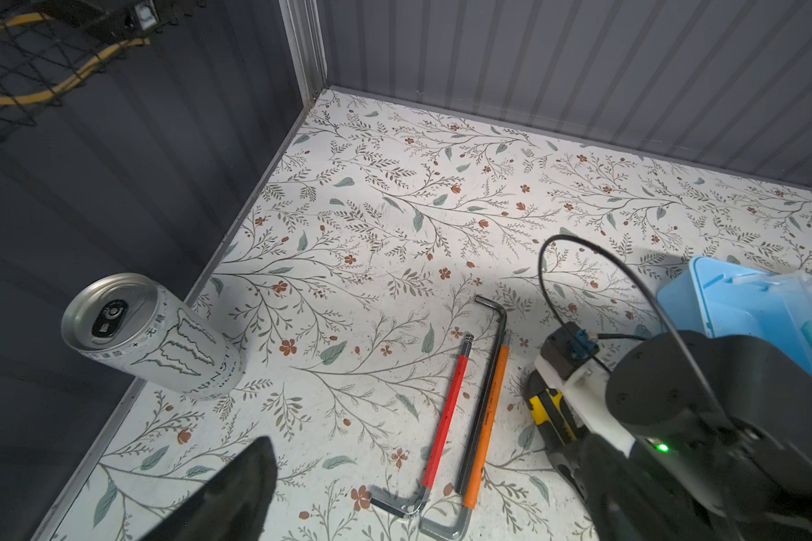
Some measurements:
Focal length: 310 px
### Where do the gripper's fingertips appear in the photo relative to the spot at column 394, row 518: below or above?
The gripper's fingertips appear above the spot at column 394, row 518 in the photo.

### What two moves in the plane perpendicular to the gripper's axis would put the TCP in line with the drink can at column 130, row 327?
Move 19.2 centimeters to the left and 3.1 centimeters down.

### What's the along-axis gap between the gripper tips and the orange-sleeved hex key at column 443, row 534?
The orange-sleeved hex key at column 443, row 534: 9.1 centimeters.

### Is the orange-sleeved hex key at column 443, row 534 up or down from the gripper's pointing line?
You'd move down.

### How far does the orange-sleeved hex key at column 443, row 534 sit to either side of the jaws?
1.7 centimeters to the right, more or less.

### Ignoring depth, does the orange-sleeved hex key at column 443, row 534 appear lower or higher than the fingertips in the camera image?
In the camera image, the orange-sleeved hex key at column 443, row 534 appears lower than the fingertips.

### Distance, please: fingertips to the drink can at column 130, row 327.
Approximately 22.3 centimeters.

